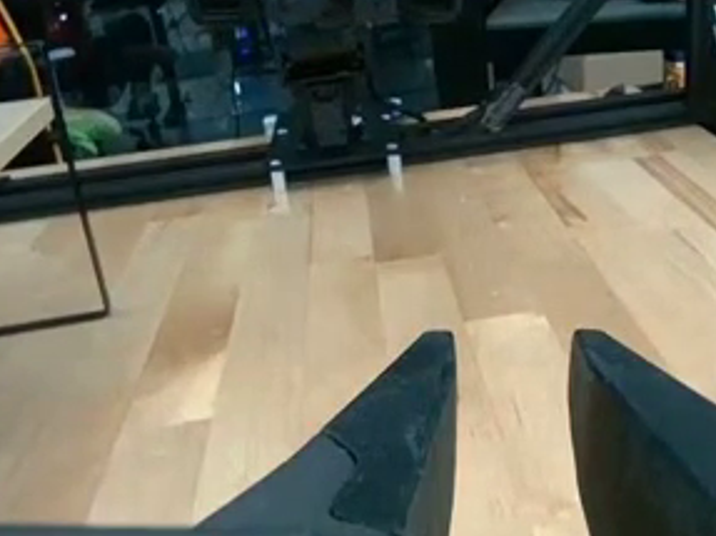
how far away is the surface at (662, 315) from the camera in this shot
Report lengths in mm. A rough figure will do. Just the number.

451

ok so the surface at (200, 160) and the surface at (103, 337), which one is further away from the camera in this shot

surface at (200, 160)

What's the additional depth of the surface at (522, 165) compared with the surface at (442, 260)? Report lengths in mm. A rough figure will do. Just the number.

152

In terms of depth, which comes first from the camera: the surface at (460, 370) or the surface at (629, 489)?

surface at (629, 489)

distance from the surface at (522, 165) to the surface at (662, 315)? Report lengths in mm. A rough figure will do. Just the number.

288

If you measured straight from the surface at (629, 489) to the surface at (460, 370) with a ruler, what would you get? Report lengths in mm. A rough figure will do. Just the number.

356

